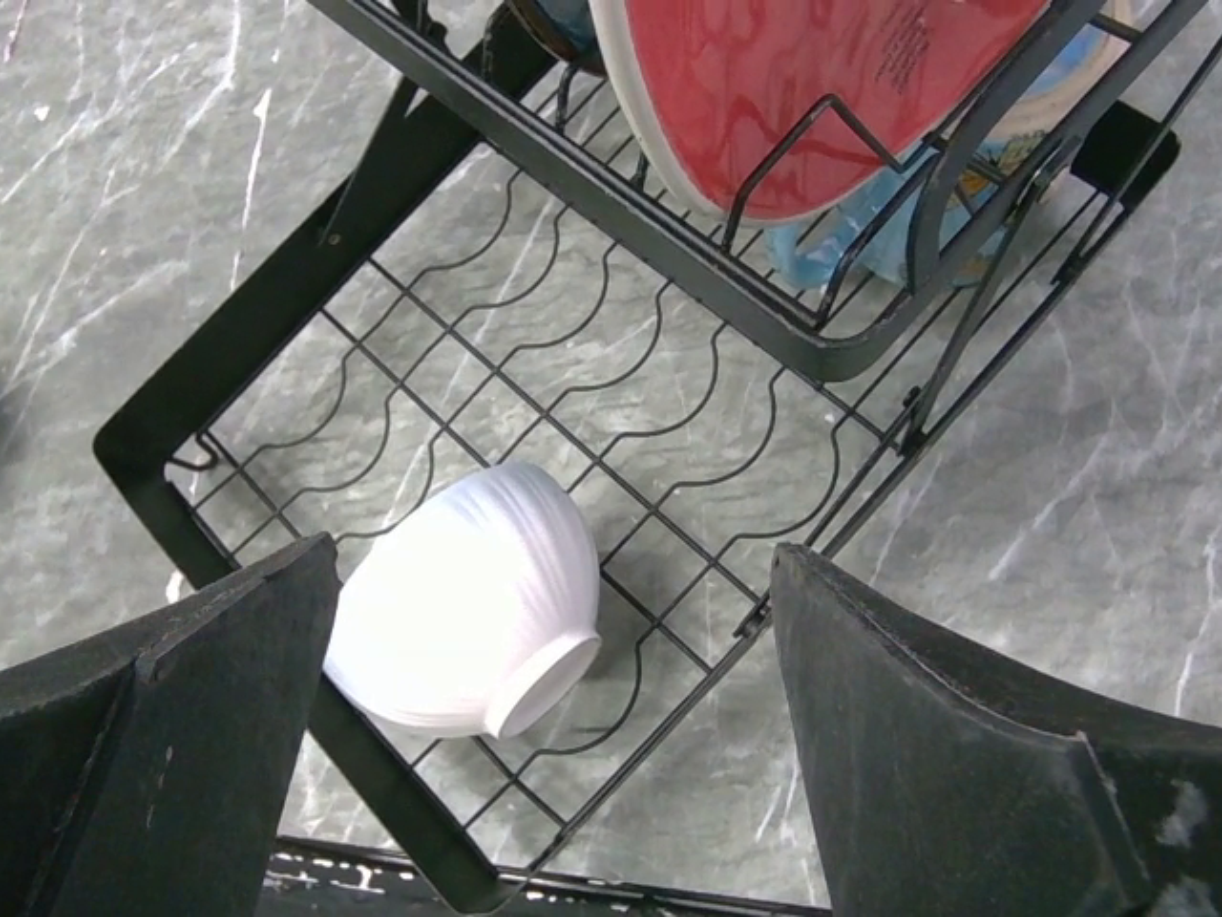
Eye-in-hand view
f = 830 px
- Determine whether the white bowl at pixel x=466, y=640 is wider than 0.23 m. Yes or no?
- No.
- closer one? the red plate at pixel x=724, y=65 / the white bowl at pixel x=466, y=640
- The red plate.
- Please estimate how far the red plate at pixel x=724, y=65 lies from the white bowl at pixel x=466, y=640. Roughly is fine.
- 0.22 m.
